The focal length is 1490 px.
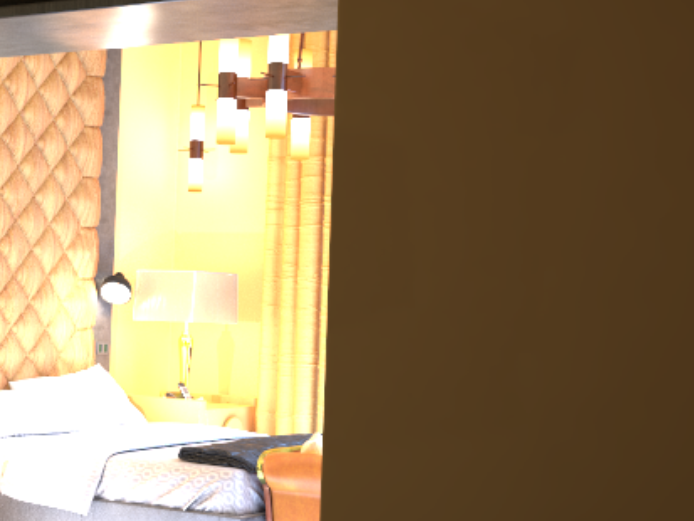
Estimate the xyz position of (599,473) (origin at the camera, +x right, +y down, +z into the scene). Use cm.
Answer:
(51, 44, 313)

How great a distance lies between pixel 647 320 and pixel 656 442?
0.25 meters

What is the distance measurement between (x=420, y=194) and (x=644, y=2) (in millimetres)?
618

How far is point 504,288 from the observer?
3.25 m

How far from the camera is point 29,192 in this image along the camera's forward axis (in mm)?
8002

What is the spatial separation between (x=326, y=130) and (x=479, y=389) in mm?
5635

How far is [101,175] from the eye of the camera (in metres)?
8.64

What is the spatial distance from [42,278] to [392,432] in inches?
201

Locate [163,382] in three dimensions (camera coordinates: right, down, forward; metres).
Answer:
(-1.16, 0.77, 9.34)

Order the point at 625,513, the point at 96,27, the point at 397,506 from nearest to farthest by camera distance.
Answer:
1. the point at 625,513
2. the point at 397,506
3. the point at 96,27

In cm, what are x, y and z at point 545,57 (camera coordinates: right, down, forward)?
(42, -43, 323)

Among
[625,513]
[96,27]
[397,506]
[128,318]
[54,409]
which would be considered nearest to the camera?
[625,513]

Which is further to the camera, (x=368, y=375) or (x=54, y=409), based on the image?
(x=54, y=409)

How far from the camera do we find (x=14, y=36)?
4.96 meters

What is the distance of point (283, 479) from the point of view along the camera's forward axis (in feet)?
20.6

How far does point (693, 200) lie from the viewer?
3.07 metres

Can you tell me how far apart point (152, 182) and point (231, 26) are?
456 cm

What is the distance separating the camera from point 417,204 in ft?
11.0

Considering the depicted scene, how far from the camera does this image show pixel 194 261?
9.34 m

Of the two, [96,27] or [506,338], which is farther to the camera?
[96,27]

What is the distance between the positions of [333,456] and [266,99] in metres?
3.47

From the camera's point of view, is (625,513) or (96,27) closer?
(625,513)

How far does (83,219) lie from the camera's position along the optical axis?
8.46 metres
